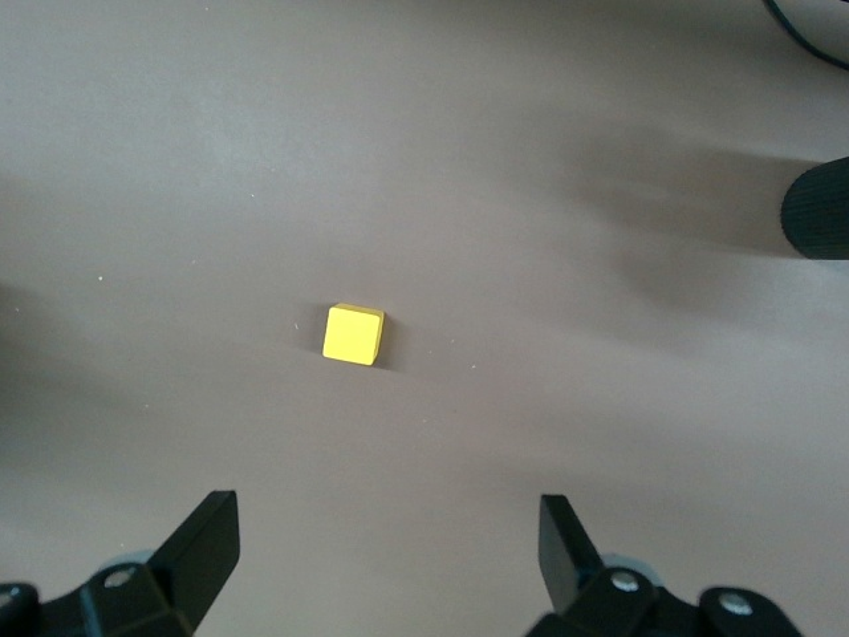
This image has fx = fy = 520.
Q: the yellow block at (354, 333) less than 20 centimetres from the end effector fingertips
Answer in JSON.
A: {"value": false}
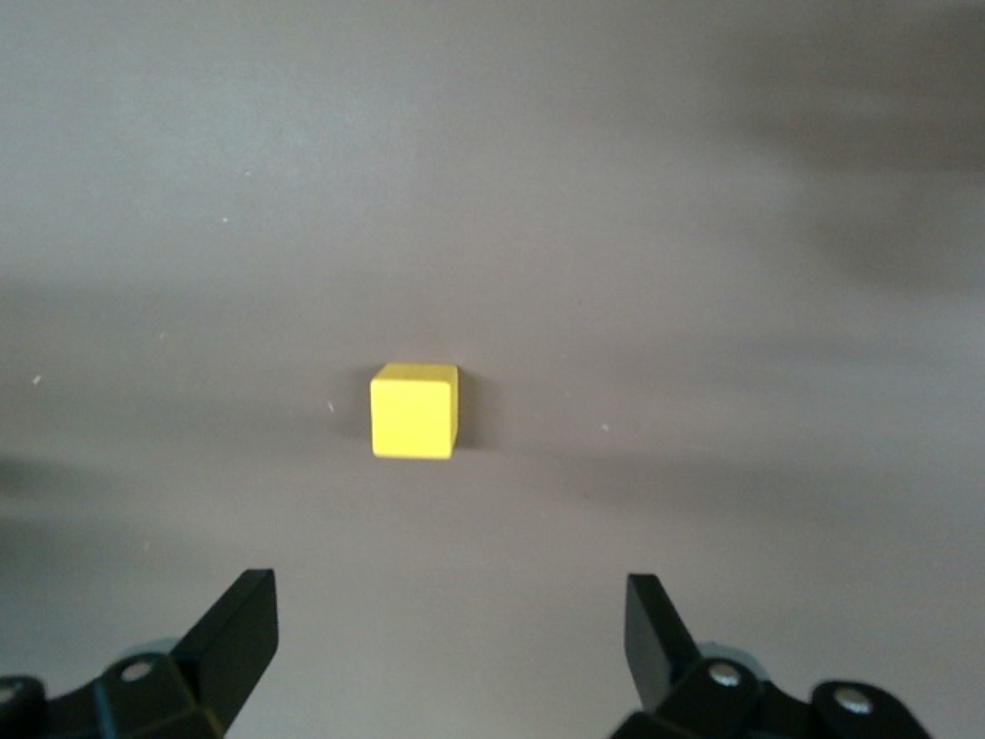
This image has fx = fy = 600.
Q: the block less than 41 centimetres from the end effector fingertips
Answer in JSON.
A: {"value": true}
